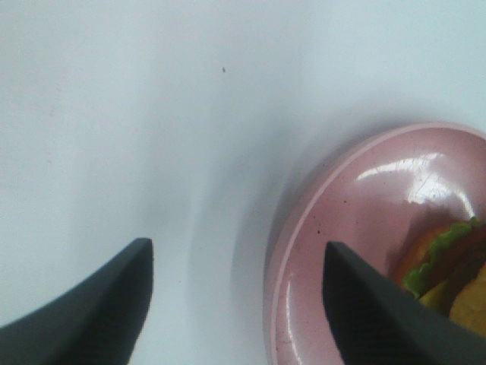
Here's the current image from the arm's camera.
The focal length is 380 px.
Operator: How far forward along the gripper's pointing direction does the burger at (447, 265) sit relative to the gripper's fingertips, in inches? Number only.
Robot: 2.9
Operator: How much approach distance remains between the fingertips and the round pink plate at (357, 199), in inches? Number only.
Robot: 3.6
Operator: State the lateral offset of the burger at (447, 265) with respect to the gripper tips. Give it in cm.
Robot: right: 11.4
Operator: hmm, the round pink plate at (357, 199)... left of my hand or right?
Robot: right
